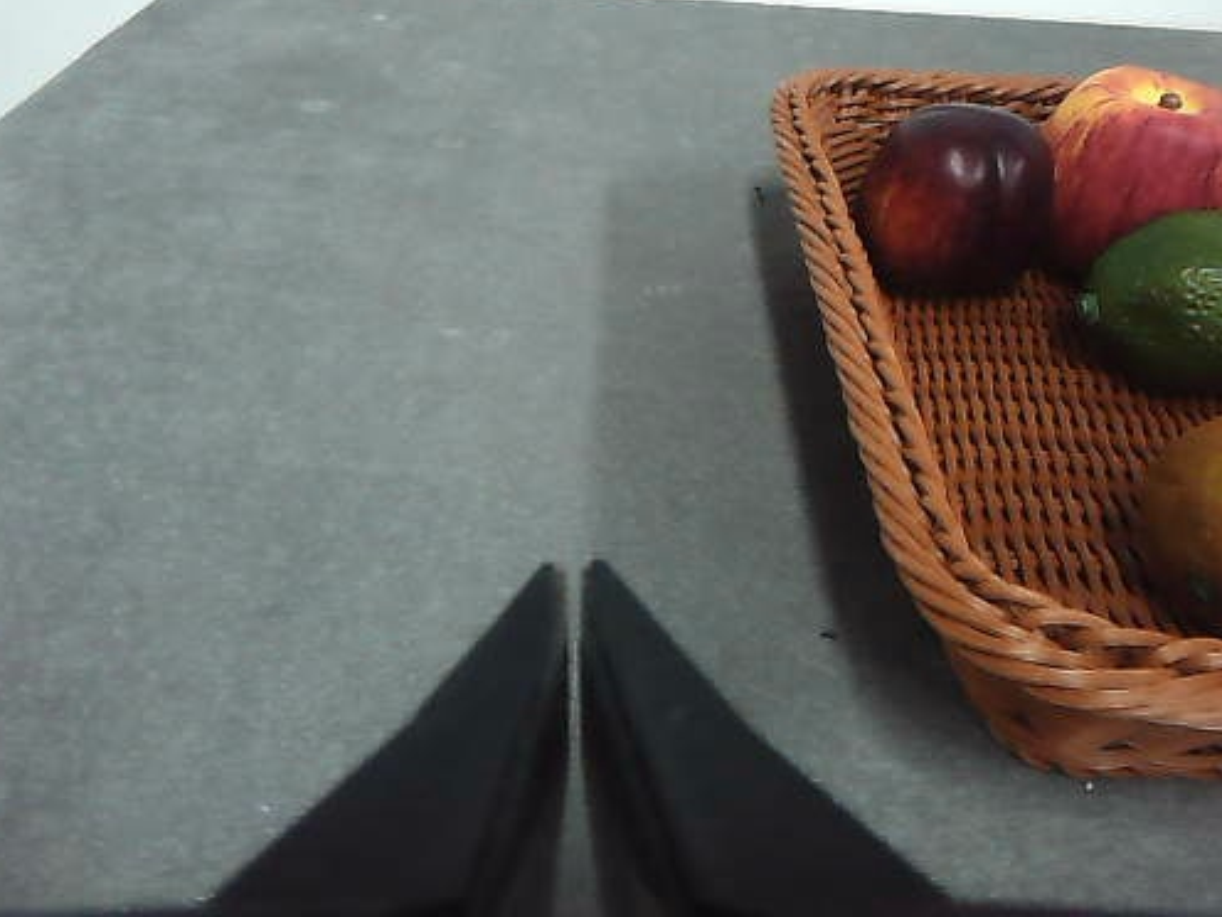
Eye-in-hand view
(1) To get the red apple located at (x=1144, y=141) sliding toward the dark purple fruit located at (x=959, y=183), which side of it do I hit, right or left, camera view?
Solution: Right
(2) If you guide a person facing the camera toward the dark purple fruit located at (x=959, y=183) by clock directions, with 12 straight ahead, is it closer to 9 o'clock or 3 o'clock?
Solution: 9 o'clock
(3) Suppose the image is mirrored across its vertical midline. Is the red apple then right or left of centre?
Solution: Left
